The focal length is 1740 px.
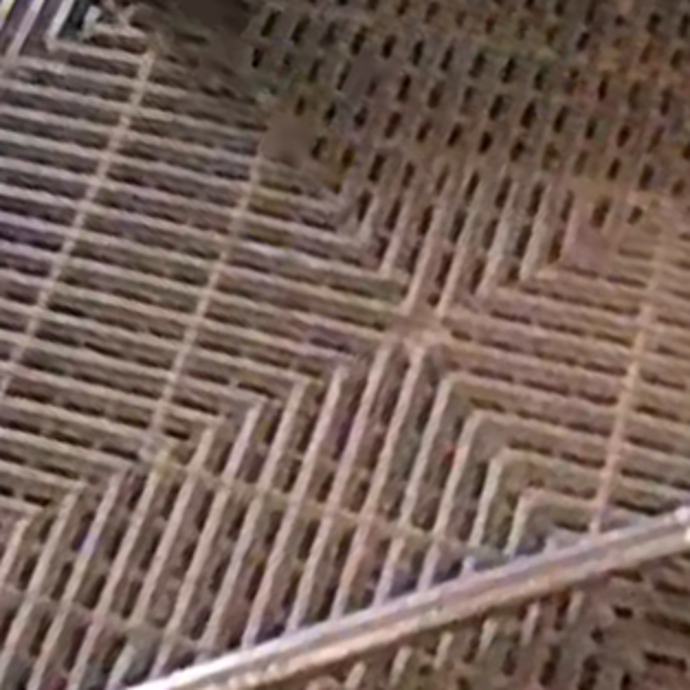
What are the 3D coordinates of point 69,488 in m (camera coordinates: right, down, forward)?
(-0.100, 0.052, 0.630)

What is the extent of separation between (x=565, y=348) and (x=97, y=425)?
6.96 inches

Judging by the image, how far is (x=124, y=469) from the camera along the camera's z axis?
2.079ft

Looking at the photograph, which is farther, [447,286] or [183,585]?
[447,286]

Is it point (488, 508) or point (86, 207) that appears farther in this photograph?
point (86, 207)

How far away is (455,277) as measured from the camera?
675 mm

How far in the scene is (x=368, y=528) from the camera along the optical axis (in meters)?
0.621

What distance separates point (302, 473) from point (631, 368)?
0.128 m

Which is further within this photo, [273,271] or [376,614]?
[273,271]

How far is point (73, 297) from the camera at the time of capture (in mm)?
670

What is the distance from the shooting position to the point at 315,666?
0.589 metres

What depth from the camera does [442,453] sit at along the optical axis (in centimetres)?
63.7

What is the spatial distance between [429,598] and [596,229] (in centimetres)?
17.0

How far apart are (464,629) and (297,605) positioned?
58mm

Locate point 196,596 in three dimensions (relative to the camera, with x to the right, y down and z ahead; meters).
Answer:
(-0.052, 0.087, 0.609)

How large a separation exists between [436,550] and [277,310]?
11.5 cm

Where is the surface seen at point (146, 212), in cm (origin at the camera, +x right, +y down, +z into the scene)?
(-8.0, -5.3, 69.2)

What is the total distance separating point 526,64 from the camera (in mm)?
724

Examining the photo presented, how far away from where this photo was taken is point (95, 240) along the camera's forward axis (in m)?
0.685

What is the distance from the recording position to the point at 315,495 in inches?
24.70

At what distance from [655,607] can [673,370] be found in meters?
0.092
